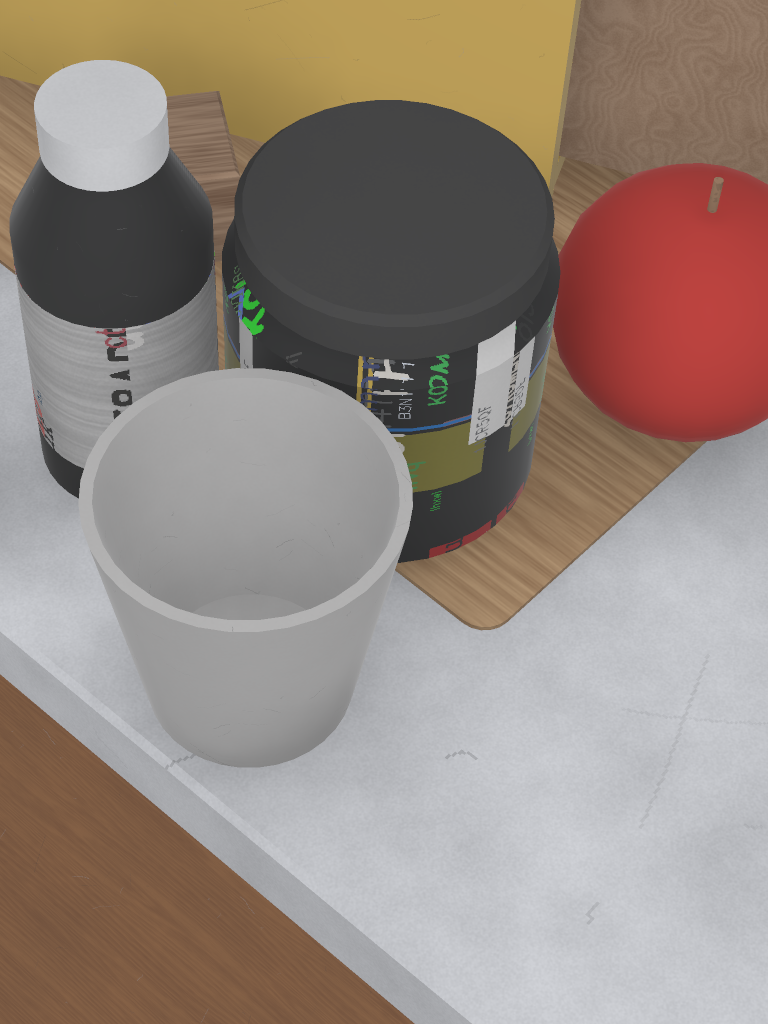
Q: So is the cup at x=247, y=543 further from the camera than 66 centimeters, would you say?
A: No.
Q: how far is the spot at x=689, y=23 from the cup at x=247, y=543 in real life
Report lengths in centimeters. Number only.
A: 19.5
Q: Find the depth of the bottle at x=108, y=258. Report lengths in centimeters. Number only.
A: 47.2
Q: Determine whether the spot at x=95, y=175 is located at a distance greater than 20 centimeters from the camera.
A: Yes.
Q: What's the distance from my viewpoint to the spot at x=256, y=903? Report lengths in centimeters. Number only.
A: 145.4
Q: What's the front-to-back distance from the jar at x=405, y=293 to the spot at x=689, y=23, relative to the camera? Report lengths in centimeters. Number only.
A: 10.2
